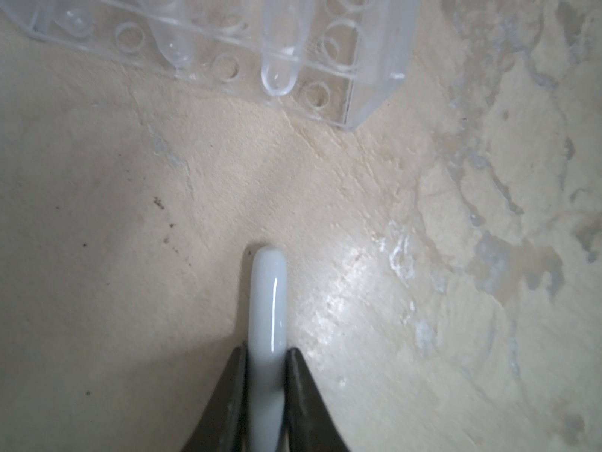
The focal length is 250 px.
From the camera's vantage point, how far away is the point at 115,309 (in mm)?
87

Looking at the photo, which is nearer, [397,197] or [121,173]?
[121,173]

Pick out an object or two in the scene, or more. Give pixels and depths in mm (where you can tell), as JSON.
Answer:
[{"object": "rack", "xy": [370, 78]}, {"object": "tabletop", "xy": [76, 176], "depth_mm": 85}, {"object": "test tubes", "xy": [278, 58]}, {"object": "white rod", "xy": [268, 298], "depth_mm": 91}]

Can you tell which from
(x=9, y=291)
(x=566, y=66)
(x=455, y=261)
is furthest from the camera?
(x=566, y=66)

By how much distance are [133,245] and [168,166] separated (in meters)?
0.03

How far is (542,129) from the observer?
139 mm

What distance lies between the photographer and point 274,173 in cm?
10.4

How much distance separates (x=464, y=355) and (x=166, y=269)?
130 millimetres

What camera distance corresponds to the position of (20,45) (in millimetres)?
81

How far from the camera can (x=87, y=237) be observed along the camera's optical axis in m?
0.09

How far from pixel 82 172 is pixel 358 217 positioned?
11.1cm

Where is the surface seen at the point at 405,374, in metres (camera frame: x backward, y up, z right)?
(-0.115, -0.058, 0.042)

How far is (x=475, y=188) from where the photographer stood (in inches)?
5.04

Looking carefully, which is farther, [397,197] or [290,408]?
[397,197]

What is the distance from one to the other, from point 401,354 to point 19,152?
16.8 centimetres

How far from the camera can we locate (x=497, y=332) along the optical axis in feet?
0.41

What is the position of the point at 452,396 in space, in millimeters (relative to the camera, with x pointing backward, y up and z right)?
(-119, -67, 63)

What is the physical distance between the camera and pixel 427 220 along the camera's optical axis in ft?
0.40
